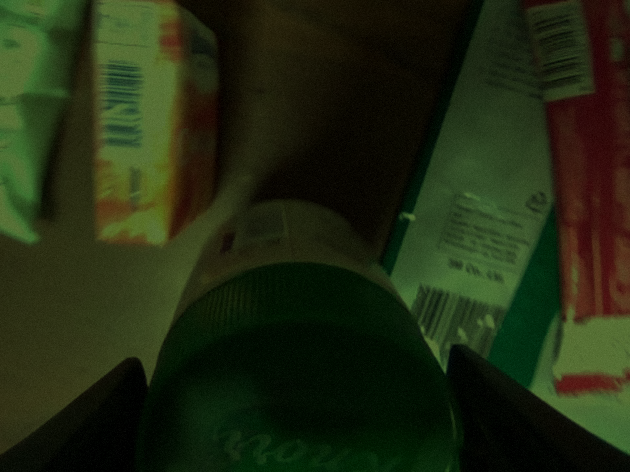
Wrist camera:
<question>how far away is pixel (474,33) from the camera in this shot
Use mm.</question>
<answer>Roughly 157 mm</answer>
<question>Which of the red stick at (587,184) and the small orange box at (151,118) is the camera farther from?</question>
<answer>The red stick</answer>
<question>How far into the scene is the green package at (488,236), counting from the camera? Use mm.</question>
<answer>Roughly 171 mm</answer>
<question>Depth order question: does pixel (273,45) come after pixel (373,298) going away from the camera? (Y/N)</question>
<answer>Y</answer>
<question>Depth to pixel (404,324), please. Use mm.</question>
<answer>Roughly 85 mm</answer>
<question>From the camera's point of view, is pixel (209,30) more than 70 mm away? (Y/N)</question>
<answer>Y</answer>
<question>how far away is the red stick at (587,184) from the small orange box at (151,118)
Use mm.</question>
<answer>Roughly 148 mm</answer>
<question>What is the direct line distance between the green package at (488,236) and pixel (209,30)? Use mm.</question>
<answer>Roughly 131 mm</answer>
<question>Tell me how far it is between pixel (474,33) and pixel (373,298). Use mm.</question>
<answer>Roughly 121 mm</answer>
